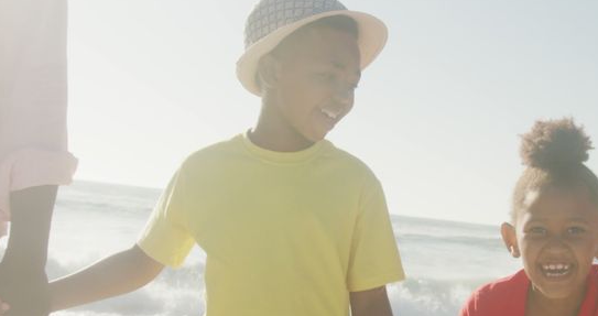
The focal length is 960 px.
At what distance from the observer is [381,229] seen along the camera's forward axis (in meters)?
3.01

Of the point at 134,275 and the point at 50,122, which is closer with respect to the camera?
the point at 50,122

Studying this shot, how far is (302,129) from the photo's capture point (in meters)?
3.11

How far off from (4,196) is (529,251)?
1.62 m

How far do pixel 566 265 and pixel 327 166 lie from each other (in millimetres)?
841

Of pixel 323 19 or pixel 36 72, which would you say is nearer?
pixel 36 72

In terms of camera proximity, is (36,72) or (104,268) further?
(104,268)

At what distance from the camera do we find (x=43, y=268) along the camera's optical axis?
2.56 metres

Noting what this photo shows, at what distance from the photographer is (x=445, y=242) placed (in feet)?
89.5

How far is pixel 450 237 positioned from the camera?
29.8 m

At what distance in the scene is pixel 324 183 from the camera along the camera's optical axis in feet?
9.91

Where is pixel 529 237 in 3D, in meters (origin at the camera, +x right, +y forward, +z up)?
(0.76, 3.13, -0.26)

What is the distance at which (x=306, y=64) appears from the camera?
124 inches

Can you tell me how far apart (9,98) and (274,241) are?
0.87 metres

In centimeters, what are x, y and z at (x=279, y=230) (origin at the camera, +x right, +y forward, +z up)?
(-6, 294, -22)

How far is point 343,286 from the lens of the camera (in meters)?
2.96

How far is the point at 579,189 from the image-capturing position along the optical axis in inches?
123

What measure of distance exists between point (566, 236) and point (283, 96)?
40.8 inches

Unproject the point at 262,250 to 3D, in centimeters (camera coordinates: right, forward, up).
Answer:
(-11, 294, -28)

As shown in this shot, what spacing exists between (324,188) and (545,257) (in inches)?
29.9

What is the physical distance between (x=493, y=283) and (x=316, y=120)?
873 mm
